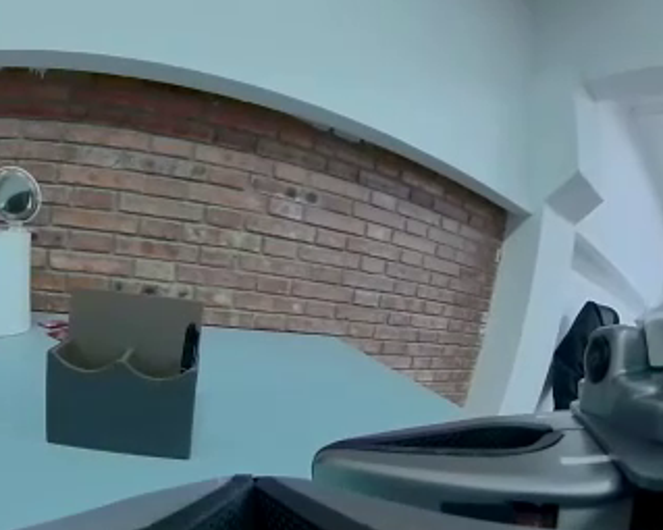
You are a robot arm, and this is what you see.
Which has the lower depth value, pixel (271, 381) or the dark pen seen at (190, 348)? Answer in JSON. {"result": "dark pen seen at (190, 348)"}
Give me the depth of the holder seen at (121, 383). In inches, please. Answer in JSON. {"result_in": 9.2}
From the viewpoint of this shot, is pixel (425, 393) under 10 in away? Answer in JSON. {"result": false}
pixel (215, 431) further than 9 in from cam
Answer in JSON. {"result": true}
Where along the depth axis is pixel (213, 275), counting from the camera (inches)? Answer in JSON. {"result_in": 32.6}
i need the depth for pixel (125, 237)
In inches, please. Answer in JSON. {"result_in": 27.6}
